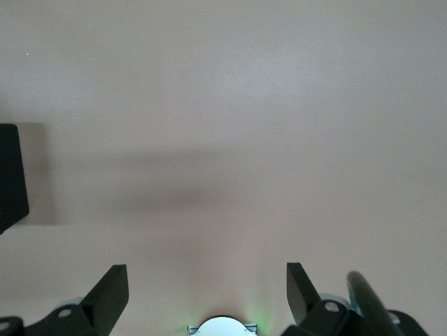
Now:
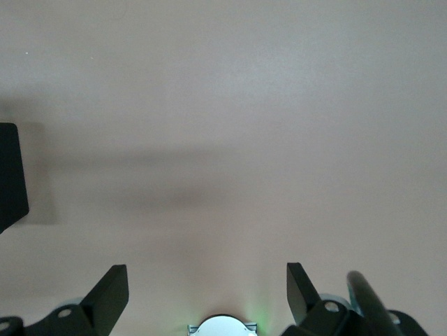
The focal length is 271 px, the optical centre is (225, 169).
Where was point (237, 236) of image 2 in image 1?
[237, 237]
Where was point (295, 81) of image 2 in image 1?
[295, 82]
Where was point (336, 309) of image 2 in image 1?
on the gripper
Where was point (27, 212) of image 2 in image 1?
[27, 213]
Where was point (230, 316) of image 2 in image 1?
[230, 317]
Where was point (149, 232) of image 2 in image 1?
[150, 232]
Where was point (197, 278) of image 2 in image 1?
[197, 278]
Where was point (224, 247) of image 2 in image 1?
[224, 248]
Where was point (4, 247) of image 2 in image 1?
[4, 248]
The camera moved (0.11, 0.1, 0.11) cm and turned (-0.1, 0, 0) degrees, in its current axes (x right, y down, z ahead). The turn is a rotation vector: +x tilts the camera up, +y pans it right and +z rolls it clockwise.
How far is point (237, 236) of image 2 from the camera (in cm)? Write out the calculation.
Same point in image 1: (237, 237)
Lens distortion: small
With the camera's turn undone = (237, 237) rotated by (0.1, 0, 0) degrees = (237, 236)
Shift in x = 237 - 237 = 0 px, too small to triangulate
Estimated depth ≈ 67.6 cm
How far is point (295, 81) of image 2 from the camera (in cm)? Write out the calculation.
Same point in image 1: (295, 82)
Lens distortion: small
With the camera's turn undone = (295, 82) rotated by (0.1, 0, 0) degrees = (295, 81)
Shift in x = 295 - 295 = 0 px, too small to triangulate
Estimated depth ≈ 58.8 cm
